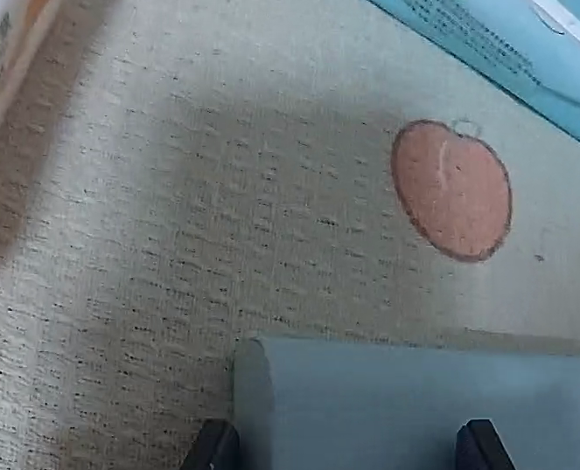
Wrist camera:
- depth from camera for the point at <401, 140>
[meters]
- Looks like 0.179 m.
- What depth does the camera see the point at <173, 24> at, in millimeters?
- Roughly 161 mm.
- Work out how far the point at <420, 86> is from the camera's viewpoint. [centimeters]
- Looks like 19.1 cm.
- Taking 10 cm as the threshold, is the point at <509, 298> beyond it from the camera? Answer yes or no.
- yes
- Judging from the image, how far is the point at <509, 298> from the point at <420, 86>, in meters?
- approx 0.085 m
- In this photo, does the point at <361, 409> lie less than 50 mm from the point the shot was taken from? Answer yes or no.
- no
